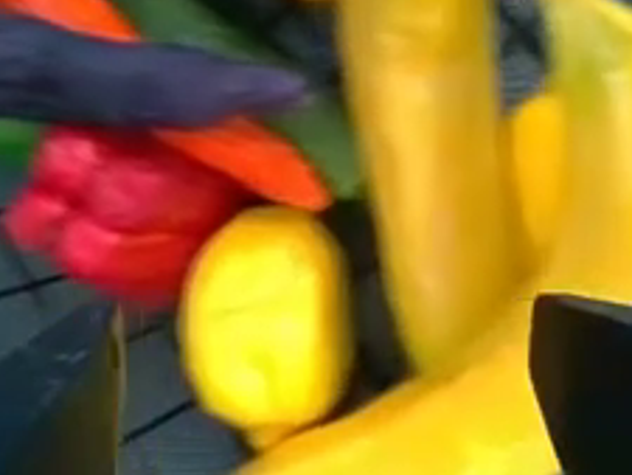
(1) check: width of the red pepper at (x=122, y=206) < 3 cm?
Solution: nope
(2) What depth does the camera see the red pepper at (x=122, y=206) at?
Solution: Its depth is about 246 mm.
